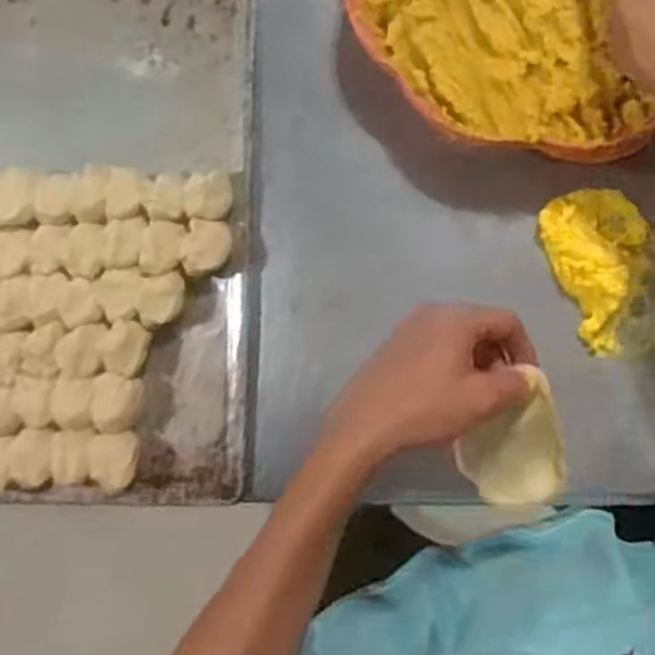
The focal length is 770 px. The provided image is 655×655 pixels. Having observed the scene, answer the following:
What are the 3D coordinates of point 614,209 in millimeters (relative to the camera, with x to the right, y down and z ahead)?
(220, -90, 559)

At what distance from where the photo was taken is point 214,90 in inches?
24.54

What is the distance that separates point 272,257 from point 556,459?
0.265 meters

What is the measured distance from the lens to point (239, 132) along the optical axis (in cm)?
62.0

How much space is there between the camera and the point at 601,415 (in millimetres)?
568

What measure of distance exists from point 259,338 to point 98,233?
0.148 metres

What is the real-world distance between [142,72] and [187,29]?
51 mm

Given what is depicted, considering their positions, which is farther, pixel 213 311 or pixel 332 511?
pixel 213 311

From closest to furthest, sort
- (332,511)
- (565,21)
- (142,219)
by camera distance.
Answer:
1. (332,511)
2. (565,21)
3. (142,219)

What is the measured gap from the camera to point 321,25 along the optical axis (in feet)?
1.980

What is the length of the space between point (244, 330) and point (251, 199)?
0.102m

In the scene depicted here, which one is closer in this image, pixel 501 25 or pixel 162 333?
pixel 501 25

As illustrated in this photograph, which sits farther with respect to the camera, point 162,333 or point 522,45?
point 162,333

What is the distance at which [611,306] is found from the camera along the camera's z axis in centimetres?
54.3

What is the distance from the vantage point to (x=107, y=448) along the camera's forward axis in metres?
0.618

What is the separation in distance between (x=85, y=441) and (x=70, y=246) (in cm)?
14.8

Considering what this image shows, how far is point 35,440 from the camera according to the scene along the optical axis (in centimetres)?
62.7

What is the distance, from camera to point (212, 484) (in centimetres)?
61.5

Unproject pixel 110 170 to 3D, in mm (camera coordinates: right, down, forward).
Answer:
(-165, -125, 617)

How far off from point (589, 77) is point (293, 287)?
27.6cm

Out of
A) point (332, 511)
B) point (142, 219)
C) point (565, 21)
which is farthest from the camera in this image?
point (142, 219)

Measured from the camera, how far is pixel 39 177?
0.632 m

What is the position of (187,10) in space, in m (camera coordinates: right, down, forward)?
(-0.115, -0.264, 0.630)
